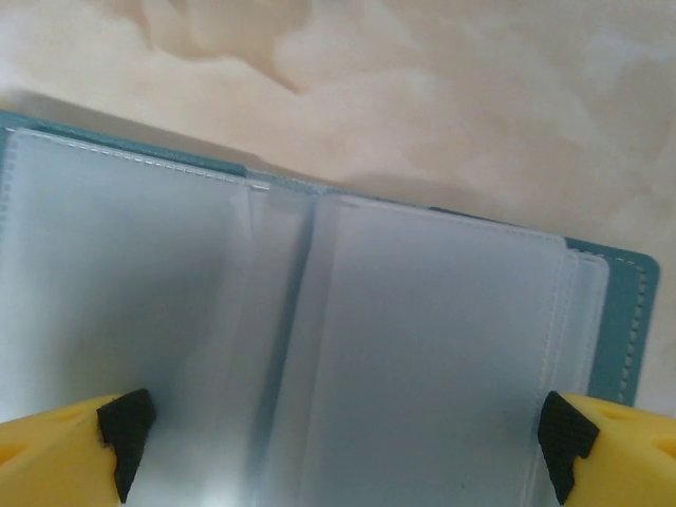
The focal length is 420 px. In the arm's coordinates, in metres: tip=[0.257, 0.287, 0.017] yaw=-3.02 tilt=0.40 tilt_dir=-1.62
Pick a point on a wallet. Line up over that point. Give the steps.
Wallet: at (336, 348)
Spot straight below the gripper: (340, 409)
Error right in the image ≈ -0.001 m
Error up in the image ≈ 0.014 m
Image right, in the arm's axes = (cos(yaw), sin(yaw)) = (cos(-3.02), sin(-3.02)) = (-0.993, -0.121)
Image up, in the arm's axes = (-sin(yaw), cos(yaw)) = (0.121, -0.993)
Move = error right × image right + error up × image up = -0.001 × (-0.993, -0.121) + 0.014 × (0.121, -0.993) = (0.003, -0.014) m
Target = tip + move = (0.257, 0.287) + (0.003, -0.014) = (0.260, 0.273) m
Length of the move = √(0.003² + (-0.014)²) = 0.014 m
Lined up before moving (within 0.02 m)? 0.014 < 0.02, so yes
